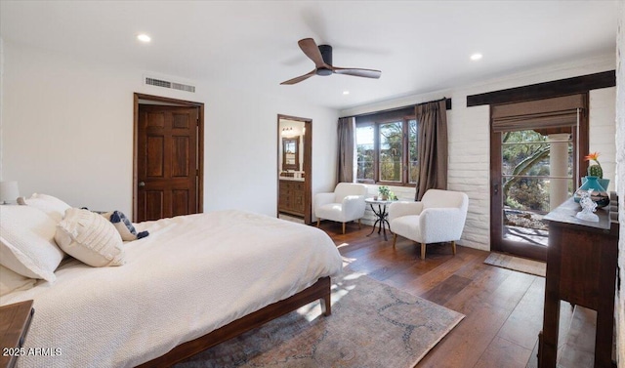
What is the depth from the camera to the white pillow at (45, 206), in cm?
180.4
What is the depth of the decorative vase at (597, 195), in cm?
188.7
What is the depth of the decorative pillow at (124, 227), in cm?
190.6
